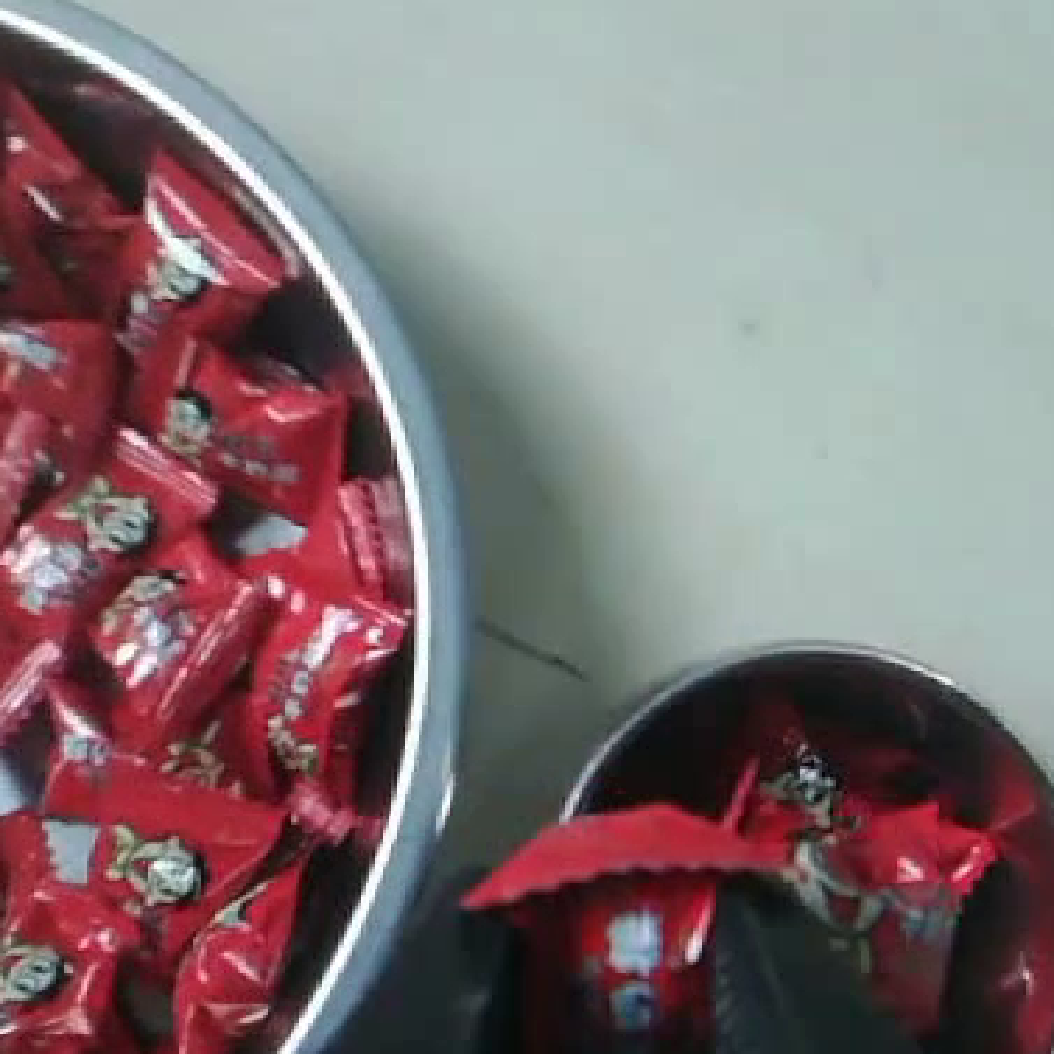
Turning the camera which way, right or left, would succeed in moving the wide steel bowl at pixel <118, 99> toward the centre of the frame?
left
In a per-half count of items, which half's total, left or right, does the wide steel bowl at pixel <118, 99> add to?
left
